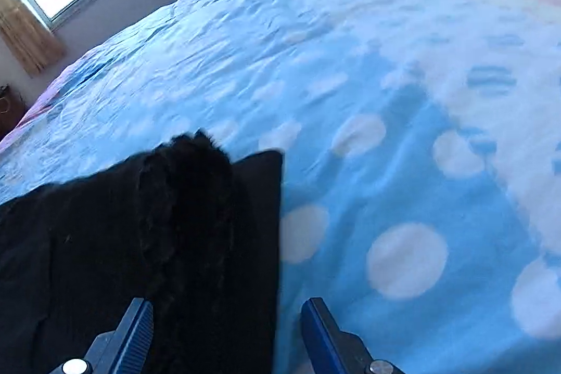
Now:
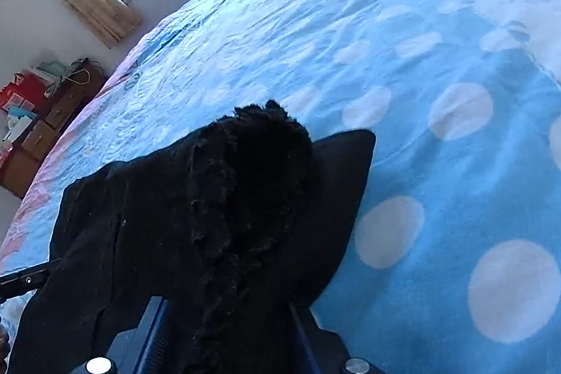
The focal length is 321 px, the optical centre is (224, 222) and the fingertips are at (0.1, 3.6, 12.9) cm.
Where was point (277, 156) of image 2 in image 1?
[205, 177]
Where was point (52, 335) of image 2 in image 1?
out of view
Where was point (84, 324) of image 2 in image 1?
[22, 338]
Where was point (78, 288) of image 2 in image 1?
[11, 304]
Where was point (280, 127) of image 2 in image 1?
[207, 153]
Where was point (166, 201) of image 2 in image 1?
[108, 218]
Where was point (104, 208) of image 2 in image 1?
[40, 228]
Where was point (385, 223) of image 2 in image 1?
[298, 227]
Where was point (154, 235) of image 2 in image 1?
[95, 250]
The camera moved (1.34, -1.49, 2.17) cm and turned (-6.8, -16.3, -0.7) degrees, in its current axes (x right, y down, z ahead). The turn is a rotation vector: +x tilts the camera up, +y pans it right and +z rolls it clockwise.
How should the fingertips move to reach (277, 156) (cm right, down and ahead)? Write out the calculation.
In image 1: (205, 177)
Lens distortion: small
Without the rotation = (205, 177) rotated by (6.8, 16.3, 0.7) degrees = (299, 136)
Disparity in x = 299 - 277 = 22 px
Pixels from centre = 299 - 224 = 75 px
Depth = (focal length × move right - pixels from centre × move ahead) / disparity = (321 × 1.34 - 75 × 2.17) / 22 = (430.14 - 162.75) / 22 = 267.39 / 22 = 12.2 cm
Right of the camera = (x - centre x) × depth / focal length = (277 - 224) × 12.2 / 321 = 2.0 cm
Down from the camera = (y - centre y) × depth / focal length = (156 - 222) × 12.2 / 321 = -2.5 cm
Offset = (right, down, depth) - fingertips = (2.0, -2.5, 12.2) - (0.1, 3.6, 12.9) = (1.9, -6.1, -0.7) cm
Between the fingers? no
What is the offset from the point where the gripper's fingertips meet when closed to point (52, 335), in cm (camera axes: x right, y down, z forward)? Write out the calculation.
In image 1: out of view, so can't triangulate
Depth by eye ≈ 19.6 cm
Right of the camera ≈ -12.3 cm
Down from the camera ≈ 8.1 cm
Offset = (right, down, depth) - fingertips = (-12.3, 8.1, 19.6) - (0.1, 3.6, 12.9) = (-12.4, 4.5, 6.7) cm
Between the fingers? no
